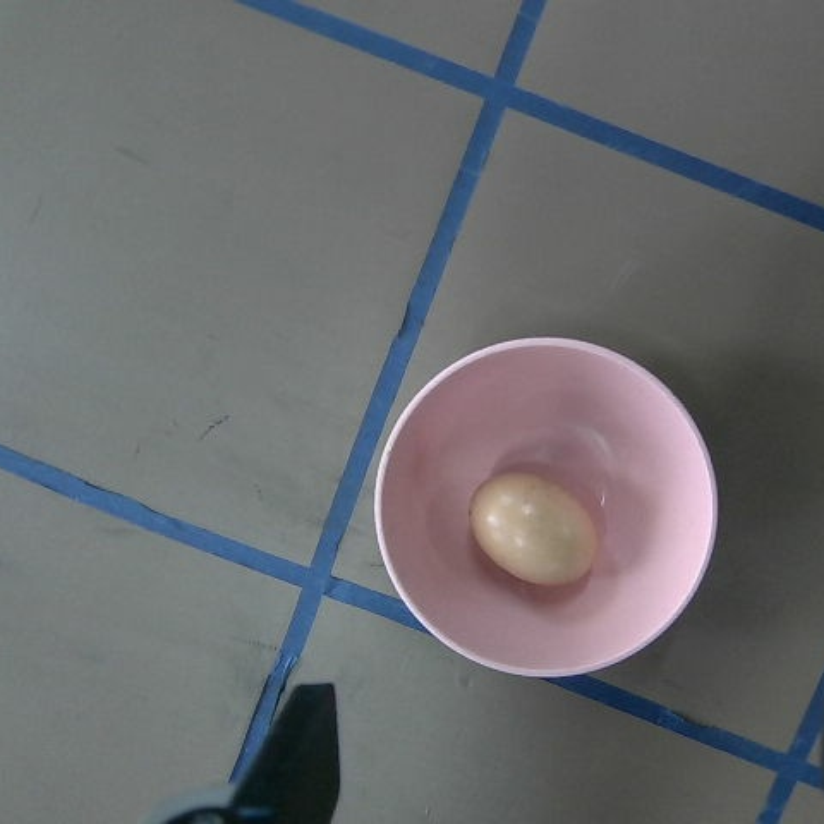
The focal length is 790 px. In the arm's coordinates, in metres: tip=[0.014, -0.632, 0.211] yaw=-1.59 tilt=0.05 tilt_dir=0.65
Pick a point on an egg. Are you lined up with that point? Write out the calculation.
Egg: pixel (529, 524)
Where the gripper would land: (556, 525)
Error right in the image ≈ -0.011 m
Error up in the image ≈ 0.001 m
Image right, in the arm's axes = (cos(yaw), sin(yaw)) = (cos(-1.59), sin(-1.59)) = (-0.019, -1.000)
Image up, in the arm's axes = (-sin(yaw), cos(yaw)) = (1.000, -0.019)
Move = error right × image right + error up × image up = -0.011 × (-0.019, -1.000) + 0.001 × (1.000, -0.019) = (0.001, 0.011) m
New position = tip + move = (0.014, -0.632) + (0.001, 0.011) = (0.015, -0.621) m
Length of the move = √(0.001² + 0.011²) = 0.011 m
Lined up (within 0.02 m)? 0.011 < 0.02, so yes
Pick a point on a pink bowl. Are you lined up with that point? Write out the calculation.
Pink bowl: pixel (570, 412)
Where the gripper would land: (556, 525)
Error right in the image ≈ 0.008 m
Error up in the image ≈ 0.046 m
Image right, in the arm's axes = (cos(yaw), sin(yaw)) = (cos(-1.59), sin(-1.59)) = (-0.019, -1.000)
Image up, in the arm's axes = (-sin(yaw), cos(yaw)) = (1.000, -0.019)
Move = error right × image right + error up × image up = 0.008 × (-0.019, -1.000) + 0.046 × (1.000, -0.019) = (0.046, -0.009) m
New position = tip + move = (0.014, -0.632) + (0.046, -0.009) = (0.060, -0.641) m
Length of the move = √(0.046² + (-0.009)²) = 0.047 m
Lined up (within 0.02 m)? 0.047 ≥ 0.02, so no
